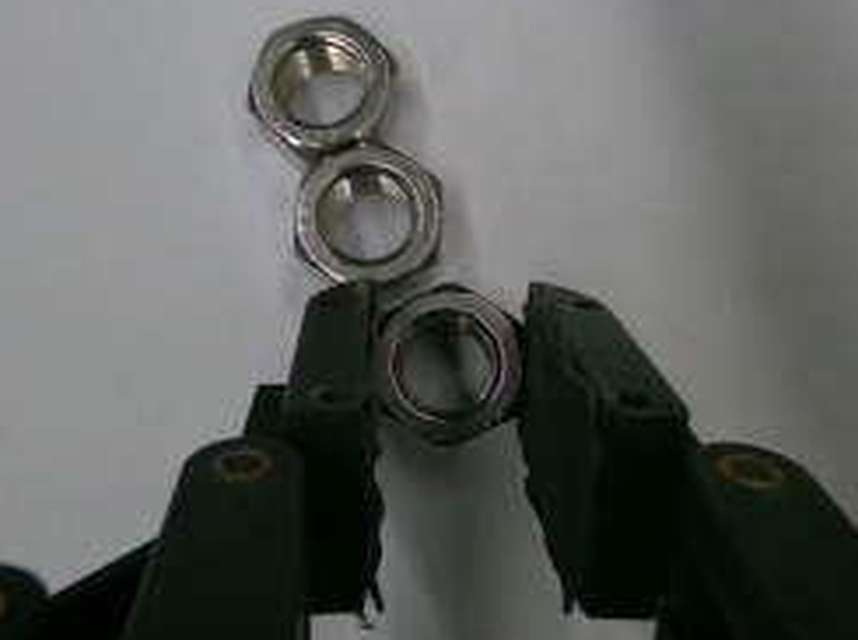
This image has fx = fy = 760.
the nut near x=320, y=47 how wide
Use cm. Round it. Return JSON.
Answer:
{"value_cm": 2}
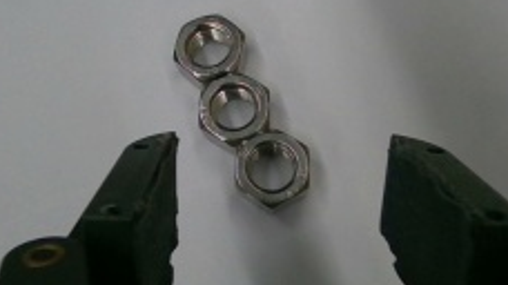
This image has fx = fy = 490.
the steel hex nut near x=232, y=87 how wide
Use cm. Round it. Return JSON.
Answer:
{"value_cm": 2}
